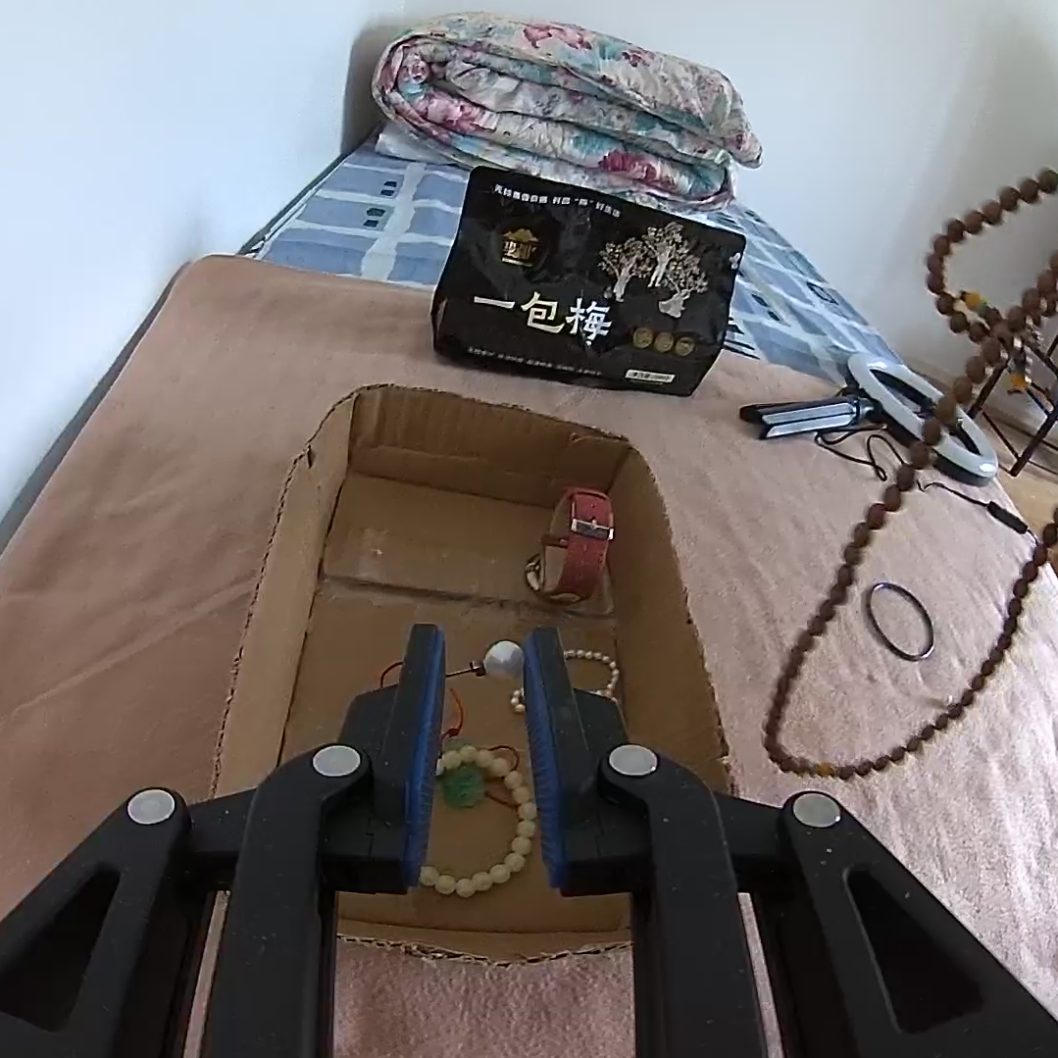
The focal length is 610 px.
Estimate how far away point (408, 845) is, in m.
0.068
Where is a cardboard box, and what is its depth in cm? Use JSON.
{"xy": [420, 498], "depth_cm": 34.6}
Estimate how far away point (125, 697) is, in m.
0.222
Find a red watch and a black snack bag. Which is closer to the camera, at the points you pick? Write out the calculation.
Red watch: pixel (567, 569), depth: about 27.4 cm
Black snack bag: pixel (562, 281), depth: about 43.4 cm
Compare the depths: 27.4 < 43.4
Answer: red watch
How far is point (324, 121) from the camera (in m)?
0.802
